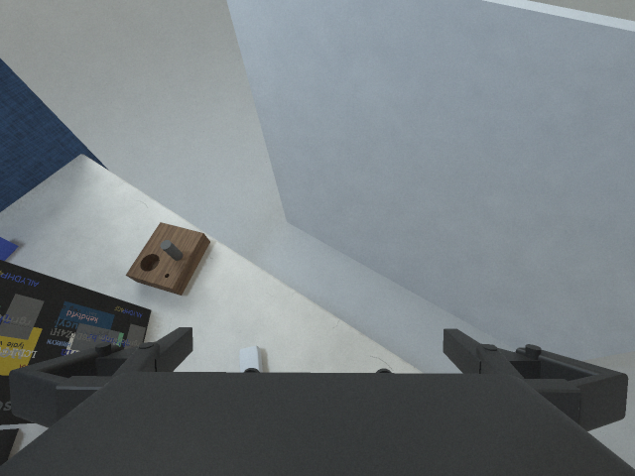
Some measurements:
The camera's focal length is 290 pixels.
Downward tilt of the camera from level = 60 deg
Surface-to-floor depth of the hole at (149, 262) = 1.4 centimeters
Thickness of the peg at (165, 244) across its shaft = 1.0 centimeters
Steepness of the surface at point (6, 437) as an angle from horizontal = 90 deg
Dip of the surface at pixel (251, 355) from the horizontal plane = 2 deg
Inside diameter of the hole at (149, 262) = 2.0 centimeters
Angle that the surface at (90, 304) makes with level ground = 76 deg
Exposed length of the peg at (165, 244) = 2.6 centimeters
